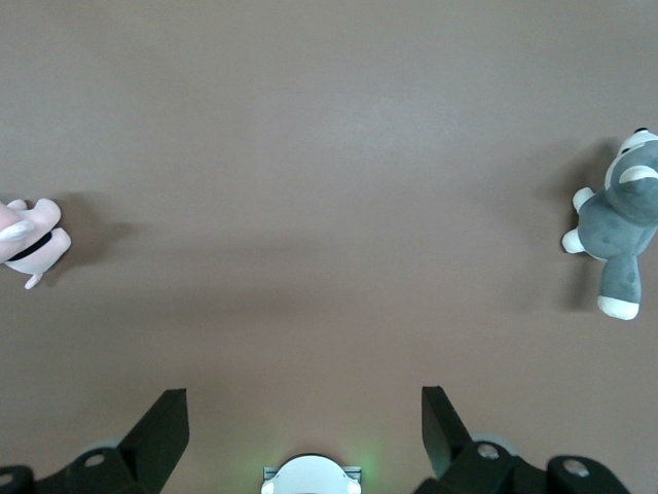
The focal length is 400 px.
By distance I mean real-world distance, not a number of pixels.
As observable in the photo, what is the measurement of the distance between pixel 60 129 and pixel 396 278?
59.9 cm

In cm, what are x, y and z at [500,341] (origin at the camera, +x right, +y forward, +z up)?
(30.3, 71.1, -16.6)

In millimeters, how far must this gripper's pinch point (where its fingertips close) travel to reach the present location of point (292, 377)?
581

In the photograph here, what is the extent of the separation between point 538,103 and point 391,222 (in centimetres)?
30.4

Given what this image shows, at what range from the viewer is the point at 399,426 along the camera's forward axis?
738 mm

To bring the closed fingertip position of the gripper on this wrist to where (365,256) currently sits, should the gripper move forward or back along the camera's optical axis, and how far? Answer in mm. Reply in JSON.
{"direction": "forward", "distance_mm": 515}

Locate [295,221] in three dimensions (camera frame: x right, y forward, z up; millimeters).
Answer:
(-60, 665, 45)

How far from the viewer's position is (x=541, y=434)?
74.8cm

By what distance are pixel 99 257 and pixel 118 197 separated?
0.111 m

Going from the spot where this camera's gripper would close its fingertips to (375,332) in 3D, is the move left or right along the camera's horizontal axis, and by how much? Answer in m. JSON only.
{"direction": "right", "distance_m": 0.089}

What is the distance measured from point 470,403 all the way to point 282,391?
1.141 feet

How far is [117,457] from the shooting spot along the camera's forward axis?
105 millimetres

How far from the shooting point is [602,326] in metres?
0.710

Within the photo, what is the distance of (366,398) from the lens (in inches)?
28.59

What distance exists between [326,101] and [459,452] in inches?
23.53

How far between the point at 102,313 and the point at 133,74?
401 mm

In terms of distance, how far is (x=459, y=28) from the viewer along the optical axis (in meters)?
0.615

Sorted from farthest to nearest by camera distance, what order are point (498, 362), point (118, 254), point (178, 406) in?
point (498, 362) > point (118, 254) > point (178, 406)

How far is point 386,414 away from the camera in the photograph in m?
0.733

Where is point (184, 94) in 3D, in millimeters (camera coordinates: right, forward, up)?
(-232, 625, 244)

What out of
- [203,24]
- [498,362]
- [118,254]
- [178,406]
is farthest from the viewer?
[498,362]

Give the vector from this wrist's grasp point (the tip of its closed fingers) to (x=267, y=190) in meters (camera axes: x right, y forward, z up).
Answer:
(-0.094, 0.491, 0.155)

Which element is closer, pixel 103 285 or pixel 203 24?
pixel 203 24

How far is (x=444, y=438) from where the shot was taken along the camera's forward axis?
0.118m

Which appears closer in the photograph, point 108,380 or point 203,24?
point 203,24

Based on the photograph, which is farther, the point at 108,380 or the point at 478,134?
the point at 108,380

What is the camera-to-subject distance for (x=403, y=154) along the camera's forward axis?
64.9cm
